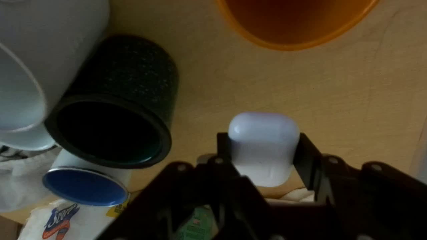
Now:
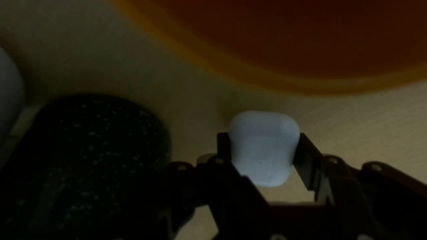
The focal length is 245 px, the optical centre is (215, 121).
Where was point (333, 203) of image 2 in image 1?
on the gripper
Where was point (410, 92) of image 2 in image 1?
[327, 91]
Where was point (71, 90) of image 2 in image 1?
[129, 33]
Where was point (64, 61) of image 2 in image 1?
[134, 13]
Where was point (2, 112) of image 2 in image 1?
[97, 32]
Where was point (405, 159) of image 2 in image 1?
[323, 142]
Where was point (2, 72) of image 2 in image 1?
[103, 10]
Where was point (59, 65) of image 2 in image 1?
[129, 15]
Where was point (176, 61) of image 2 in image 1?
[198, 32]
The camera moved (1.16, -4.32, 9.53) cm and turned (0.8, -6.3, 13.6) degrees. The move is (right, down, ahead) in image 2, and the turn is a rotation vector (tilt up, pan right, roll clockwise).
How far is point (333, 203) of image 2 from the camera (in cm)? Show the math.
Match in image 1: it moves with the camera, so can't triangulate
Depth: about 9.1 cm
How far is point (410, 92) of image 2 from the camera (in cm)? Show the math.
Match in image 1: (327, 91)
Lens distortion: small
Without the rotation = (327, 91) rotated by (-0.8, 6.3, -13.6) degrees = (350, 63)
Disparity in x = 350 - 410 = -60 px
Pixels from centre = 350 - 215 = 135 px
Depth = (focal length * move right - pixels from centre * move ahead) / disparity = (245 * 1.16 - 135 * 9.53) / (-60) = (284.2 - 1286.55) / (-60) = -1002.35 / (-60) = 16.7 cm
